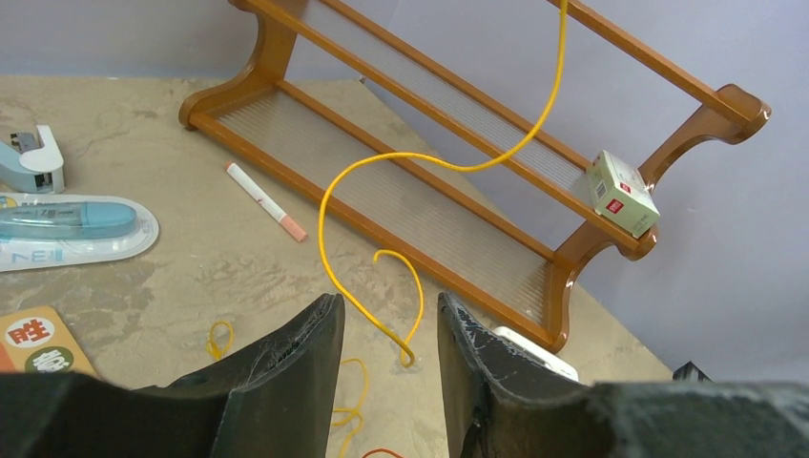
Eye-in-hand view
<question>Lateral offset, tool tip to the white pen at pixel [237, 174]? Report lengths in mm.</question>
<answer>Close to 177 mm to the left.</answer>
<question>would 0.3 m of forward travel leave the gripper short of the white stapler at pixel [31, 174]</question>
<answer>no</answer>
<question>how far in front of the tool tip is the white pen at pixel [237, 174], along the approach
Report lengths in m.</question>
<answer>Approx. 0.258 m.</answer>
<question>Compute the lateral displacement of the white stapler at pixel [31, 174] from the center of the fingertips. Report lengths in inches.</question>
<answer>Maybe 11.1 in to the left.</answer>
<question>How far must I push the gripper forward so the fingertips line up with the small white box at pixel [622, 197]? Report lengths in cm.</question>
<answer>21.4 cm in the pointing direction.</answer>
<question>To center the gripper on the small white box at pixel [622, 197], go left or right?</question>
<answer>Right, that's it.</answer>
